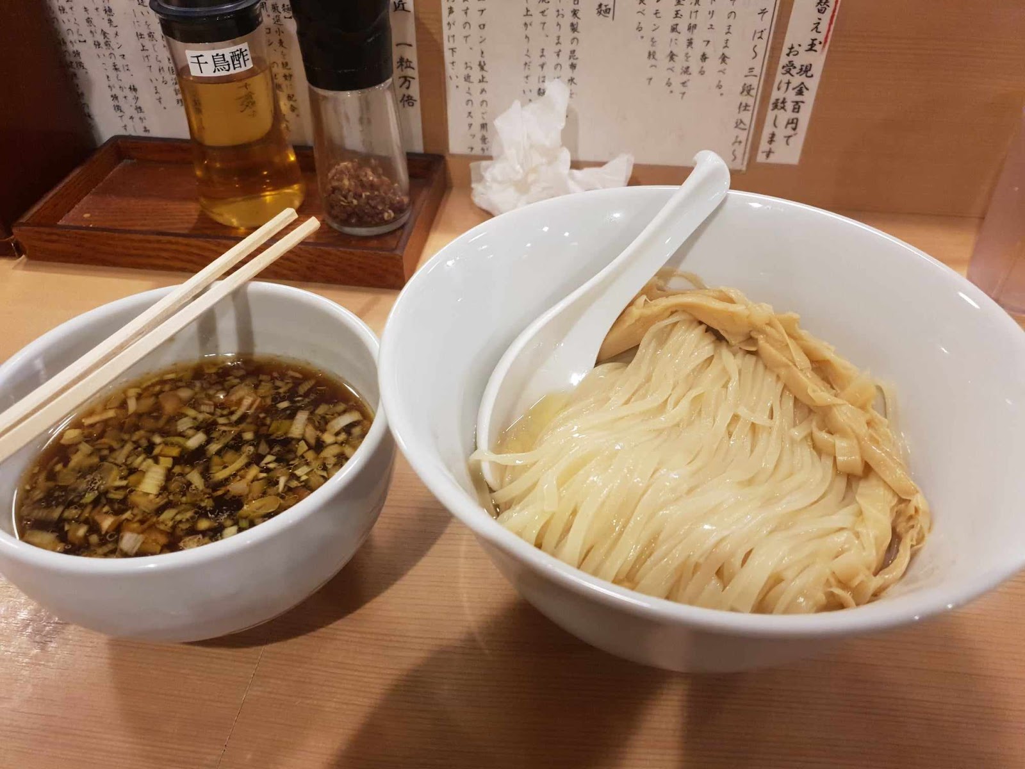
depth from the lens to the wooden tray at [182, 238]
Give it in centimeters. about 48.2 centimeters
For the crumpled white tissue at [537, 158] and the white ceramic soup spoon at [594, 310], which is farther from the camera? the crumpled white tissue
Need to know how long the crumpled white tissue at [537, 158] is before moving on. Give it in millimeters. about 88 millimeters
